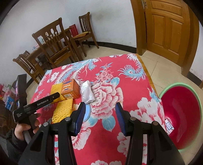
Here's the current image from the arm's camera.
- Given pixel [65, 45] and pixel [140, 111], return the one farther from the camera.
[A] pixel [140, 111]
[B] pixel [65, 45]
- B
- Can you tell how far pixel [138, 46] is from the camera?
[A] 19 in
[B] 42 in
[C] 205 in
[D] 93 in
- B
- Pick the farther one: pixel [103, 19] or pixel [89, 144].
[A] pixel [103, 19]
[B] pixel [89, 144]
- A
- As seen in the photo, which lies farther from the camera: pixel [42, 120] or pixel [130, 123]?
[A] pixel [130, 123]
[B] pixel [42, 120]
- B
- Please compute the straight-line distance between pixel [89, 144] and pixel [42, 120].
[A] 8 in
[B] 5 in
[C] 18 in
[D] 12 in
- A
